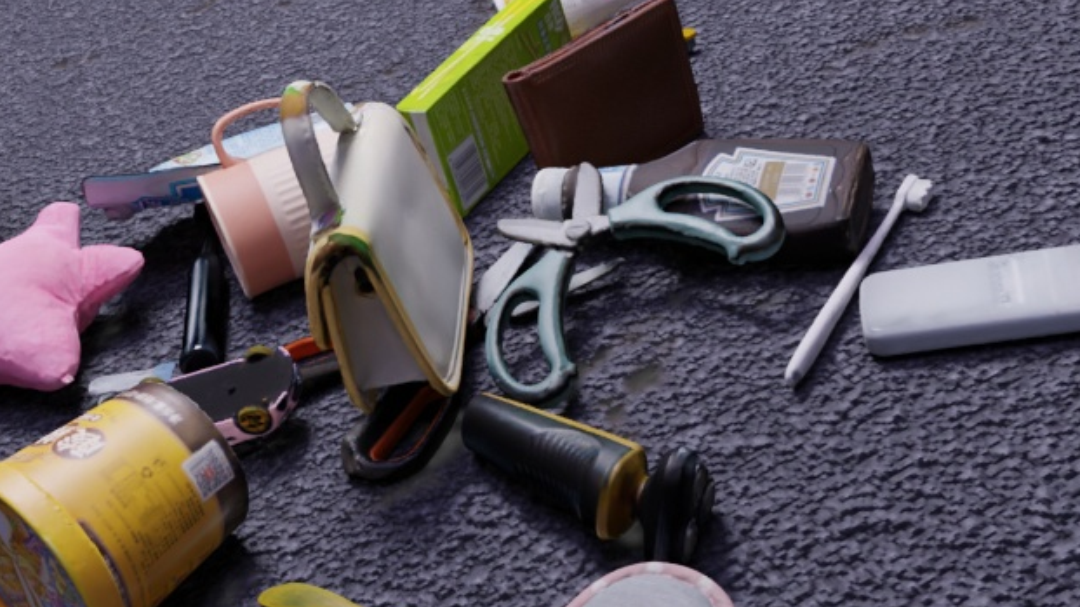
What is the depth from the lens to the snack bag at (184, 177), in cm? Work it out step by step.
Edge pixels: (84, 204), (281, 144)
Real size across the line of sight ≈ 14.0 cm
Size in the image = √((281 - 84)² + (204 - 144)²) = 206 px
Focal length ≈ 1600 px
Distance = focal length × real size / size in the image = 1600 × 14.0 / 206 = 108.7 cm
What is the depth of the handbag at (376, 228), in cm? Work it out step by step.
Edge pixels: (318, 81), (364, 413)
Real size across the line of sight ≈ 18.1 cm
Size in the image = √((364 - 318)² + (413 - 81)²) = 335 px
Distance = focal length × real size / size in the image = 1600 × 18.1 / 335 = 86.4 cm
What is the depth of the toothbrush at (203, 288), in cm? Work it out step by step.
Edge pixels: (204, 205), (185, 372)
Real size across the line of sight ≈ 11.0 cm
Size in the image = √((204 - 185)² + (372 - 205)²) = 168 px
Distance = focal length × real size / size in the image = 1600 × 11.0 / 168 = 104.8 cm
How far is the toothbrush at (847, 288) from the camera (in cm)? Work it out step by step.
Edge pixels: (924, 178), (789, 388)
Real size across the line of sight ≈ 13.4 cm
Size in the image = √((924 - 789)² + (388 - 178)²) = 250 px
Distance = focal length × real size / size in the image = 1600 × 13.4 / 250 = 85.8 cm
